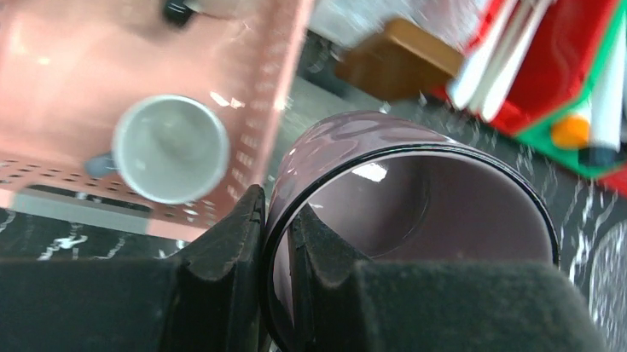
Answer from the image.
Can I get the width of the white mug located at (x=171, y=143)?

Roughly 7.2 centimeters.

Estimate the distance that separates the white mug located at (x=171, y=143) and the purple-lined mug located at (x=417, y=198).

Roughly 17.3 centimeters.

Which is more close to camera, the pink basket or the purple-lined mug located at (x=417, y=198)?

The purple-lined mug.

